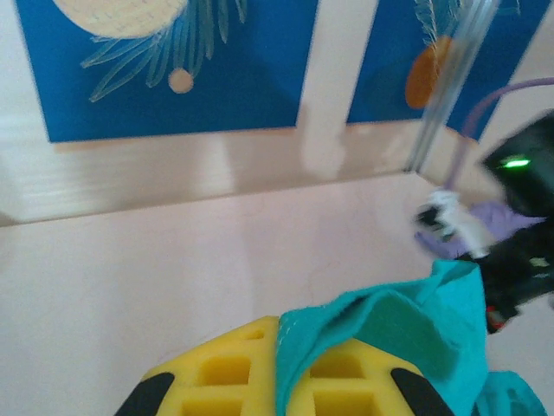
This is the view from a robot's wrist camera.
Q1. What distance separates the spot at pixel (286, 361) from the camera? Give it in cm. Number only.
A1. 6.6

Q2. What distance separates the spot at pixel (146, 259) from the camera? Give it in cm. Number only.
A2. 49.7

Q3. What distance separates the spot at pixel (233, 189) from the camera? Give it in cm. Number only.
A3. 68.0

